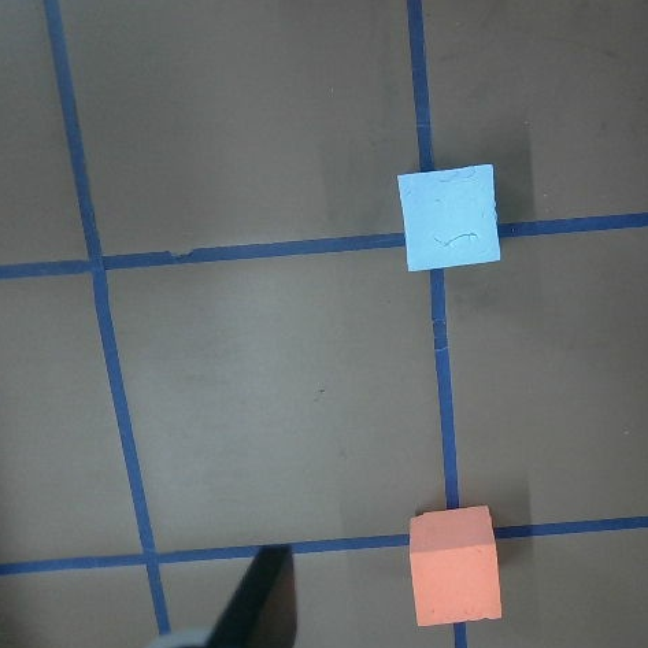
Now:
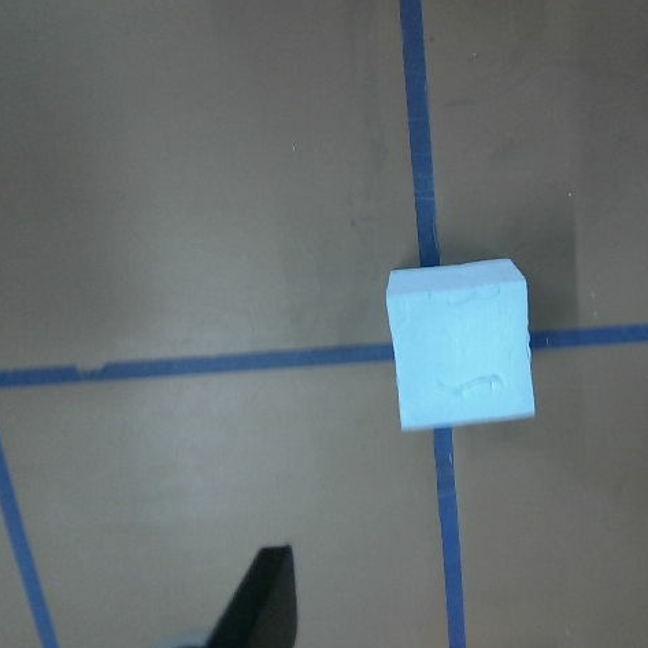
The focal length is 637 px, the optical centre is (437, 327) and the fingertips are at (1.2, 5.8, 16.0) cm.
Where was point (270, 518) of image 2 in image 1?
[308, 371]
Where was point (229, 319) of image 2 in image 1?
[283, 217]
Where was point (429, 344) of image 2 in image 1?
[427, 210]
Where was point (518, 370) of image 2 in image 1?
[488, 228]
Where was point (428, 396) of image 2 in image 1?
[427, 247]
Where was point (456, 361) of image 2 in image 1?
[446, 222]
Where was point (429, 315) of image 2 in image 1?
[427, 188]
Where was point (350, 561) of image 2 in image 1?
[368, 406]
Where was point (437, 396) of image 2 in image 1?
[433, 247]
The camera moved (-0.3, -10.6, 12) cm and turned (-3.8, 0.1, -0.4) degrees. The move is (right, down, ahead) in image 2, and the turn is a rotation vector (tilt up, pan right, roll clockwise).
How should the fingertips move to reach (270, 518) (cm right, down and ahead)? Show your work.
In image 1: (308, 371)
Lens distortion: small
Corrected for the turn = (308, 371) rotated by (3.8, -0.1, 0.4) degrees = (307, 328)
Shift in y = 328 - 518 = -190 px
Pixels from centre = 328 - 327 = 1 px
Depth = (focal length * move down - pixels from centre * move ahead) / shift = (637 * (-10.6) - 1 * 12) / (-190) = (-6752.2 - 12) / (-190) = -6764.2 / (-190) = 35.6 cm
Right of the camera = (x - centre x) * depth / focal length = (270 - 437) * 35.6 / 637 = -9.3 cm
Down from the camera = (y - centre y) * depth / focal length = (518 - 327) * 35.6 / 637 = 10.7 cm
From the fingertips = (right, down, depth) - fingertips = (-9.3, 10.7, 35.6) - (1.2, 5.8, 16.0) = (-10.5, 4.9, 19.6) cm
Between the fingers? no
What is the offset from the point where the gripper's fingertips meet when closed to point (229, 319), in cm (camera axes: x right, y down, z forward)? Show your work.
In image 1: (283, 217)
Lens distortion: small
Corrected for the turn = (283, 217) rotated by (3.8, -0.1, 0.4) degrees = (281, 172)
Shift in y = 172 - 319 = -147 px
Pixels from centre = 172 - 327 = -155 px
Depth = (focal length * move down - pixels from centre * move ahead) / shift = (637 * (-10.6) - (-155) * 12) / (-147) = (-6752.2 - (-1860)) / (-147) = -4892.2 / (-147) = 33.3 cm
Right of the camera = (x - centre x) * depth / focal length = (229 - 437) * 33.3 / 637 = -10.9 cm
Down from the camera = (y - centre y) * depth / focal length = (319 - 327) * 33.3 / 637 = -0.4 cm
From the fingertips = (right, down, depth) - fingertips = (-10.9, -0.4, 33.3) - (1.2, 5.8, 16.0) = (-12.1, -6.2, 17.3) cm
Between the fingers? no
